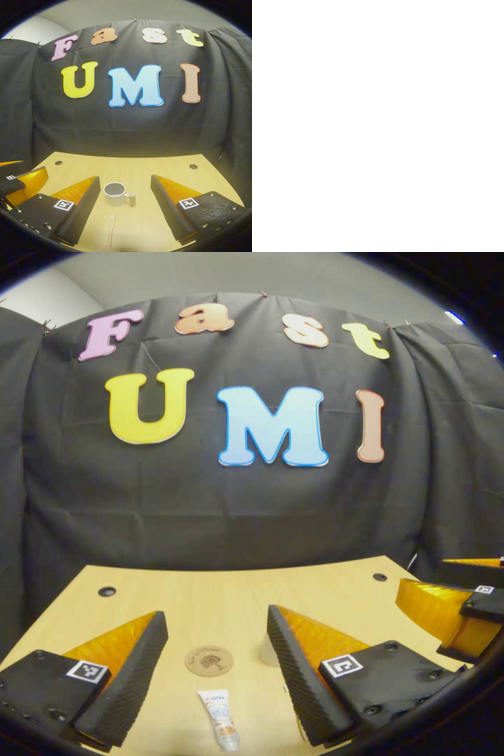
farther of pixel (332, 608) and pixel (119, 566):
pixel (119, 566)
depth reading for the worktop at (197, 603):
53.7cm
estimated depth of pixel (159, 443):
69.5cm
